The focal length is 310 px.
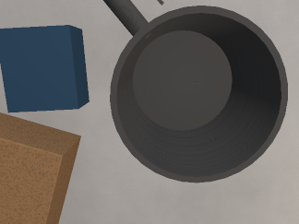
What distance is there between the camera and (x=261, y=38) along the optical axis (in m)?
0.134

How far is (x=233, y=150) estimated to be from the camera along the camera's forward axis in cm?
16.2

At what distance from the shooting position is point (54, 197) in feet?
0.689

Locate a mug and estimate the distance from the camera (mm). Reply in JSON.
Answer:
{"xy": [195, 89], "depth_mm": 233}

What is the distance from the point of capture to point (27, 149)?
0.640 feet

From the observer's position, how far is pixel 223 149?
0.174 meters

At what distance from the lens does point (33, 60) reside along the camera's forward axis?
0.663 ft

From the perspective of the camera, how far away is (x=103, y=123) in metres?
0.243

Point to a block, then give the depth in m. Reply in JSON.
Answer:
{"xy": [42, 67], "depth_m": 0.203}
